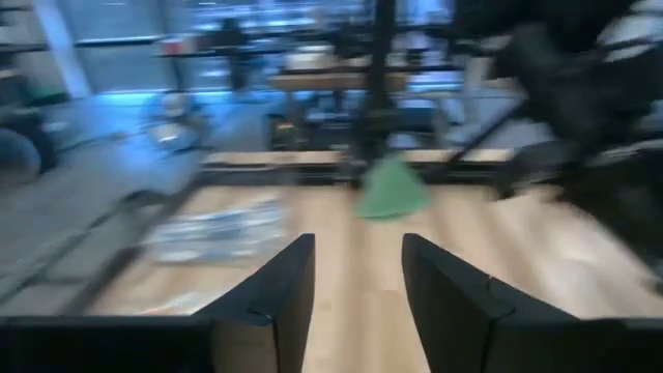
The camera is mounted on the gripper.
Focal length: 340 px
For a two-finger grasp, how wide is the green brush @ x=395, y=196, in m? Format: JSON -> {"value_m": 0.113}
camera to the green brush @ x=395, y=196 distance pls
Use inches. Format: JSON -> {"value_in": 23.0}
